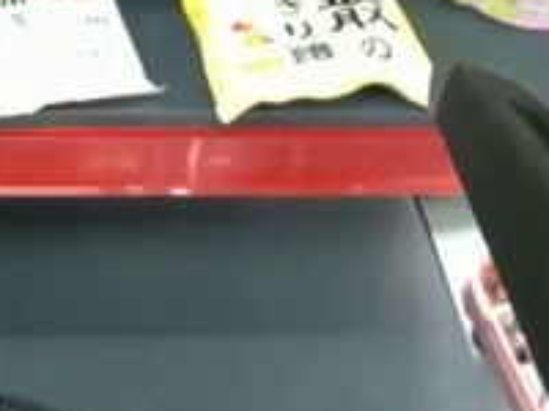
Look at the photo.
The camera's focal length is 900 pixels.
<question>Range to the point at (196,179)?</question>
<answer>494 mm</answer>
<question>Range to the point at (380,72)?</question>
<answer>501 mm</answer>
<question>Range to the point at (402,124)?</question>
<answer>511 mm</answer>
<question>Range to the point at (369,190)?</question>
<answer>526 mm</answer>
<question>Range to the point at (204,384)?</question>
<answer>796 mm</answer>
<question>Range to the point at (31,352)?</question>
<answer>777 mm</answer>
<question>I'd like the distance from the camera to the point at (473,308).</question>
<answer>904 mm</answer>
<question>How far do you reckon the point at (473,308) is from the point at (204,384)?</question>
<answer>264 mm</answer>
